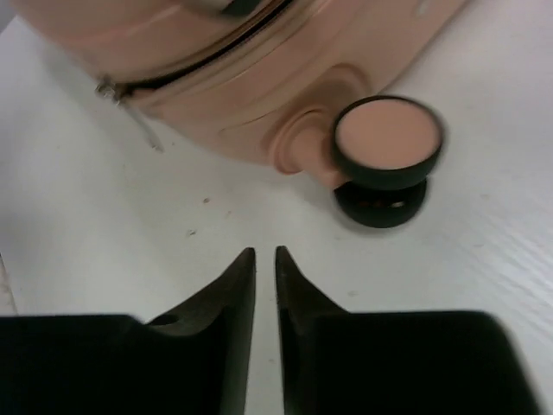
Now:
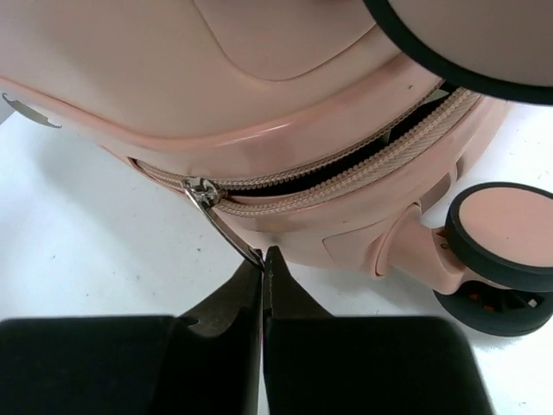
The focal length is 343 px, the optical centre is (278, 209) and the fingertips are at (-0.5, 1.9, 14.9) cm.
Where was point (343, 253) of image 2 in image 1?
[244, 148]
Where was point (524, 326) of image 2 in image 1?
[398, 218]
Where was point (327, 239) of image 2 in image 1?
[222, 132]
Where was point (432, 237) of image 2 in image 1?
[323, 141]
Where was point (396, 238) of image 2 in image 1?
[293, 139]
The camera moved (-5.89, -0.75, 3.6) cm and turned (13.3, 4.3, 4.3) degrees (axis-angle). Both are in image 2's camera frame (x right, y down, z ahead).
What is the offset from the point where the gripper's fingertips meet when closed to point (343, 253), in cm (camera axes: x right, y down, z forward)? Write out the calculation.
Same point in image 1: (244, 148)
Lens distortion: small
Corrected for the turn = (244, 148) rotated by (-13.3, -4.3, -4.3) degrees = (217, 232)
Shift in x = 217 − 343 = -126 px
Pixels from centre = 217 − 278 = -61 px
Depth = (focal length × move right − pixels from centre × move ahead) / shift = (343 × (-5.89) − (-61) × 3.6) / (-126) = (-2020.27 − (-219.6)) / (-126) = -1800.67 / (-126) = 14.3 cm
Right of the camera = (x − centre x) × depth / focal length = (343 − 278) × 14.3 / 343 = 2.7 cm
Down from the camera = (y − centre y) × depth / focal length = (253 − 209) × 14.3 / 343 = 1.8 cm
Offset = (right, down, depth) − fingertips = (2.7, 1.8, 14.3) − (-0.5, 1.9, 14.9) = (3.2, -0.1, -0.6) cm
Is that point where the fingertips would close? maybe
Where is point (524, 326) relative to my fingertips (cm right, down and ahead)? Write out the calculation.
Same point in image 1: (398, 218)
Lens distortion: small
Corrected for the turn = (398, 218) rotated by (-13.3, -4.3, -4.3) degrees = (376, 290)
Shift in x = 376 − 524 = -148 px
Pixels from centre = 376 − 278 = 98 px
Depth = (focal length × move right − pixels from centre × move ahead) / shift = (343 × (-5.89) − 98 × 3.6) / (-148) = (-2020.27 − 352.8) / (-148) = -2373.07 / (-148) = 16.0 cm
Right of the camera ≈ 11.7 cm
Down from the camera ≈ 5.5 cm
Offset = (right, down, depth) − fingertips = (11.7, 5.5, 16.0) − (-0.5, 1.9, 14.9) = (12.2, 3.6, 1.1) cm
Is that point where the fingertips would close? no
